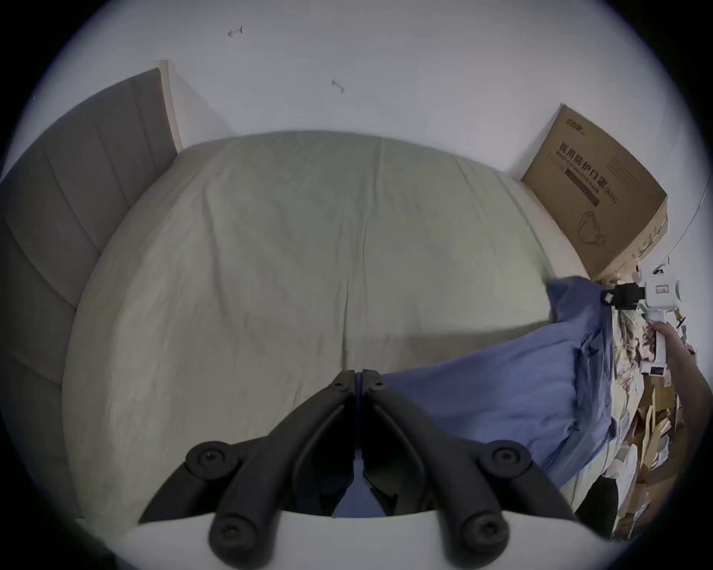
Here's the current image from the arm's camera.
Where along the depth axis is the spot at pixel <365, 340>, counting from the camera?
approx. 24.2 cm
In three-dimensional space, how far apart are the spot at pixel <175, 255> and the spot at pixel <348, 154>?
approx. 46.3 cm
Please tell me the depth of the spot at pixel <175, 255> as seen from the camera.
approx. 25.9 cm
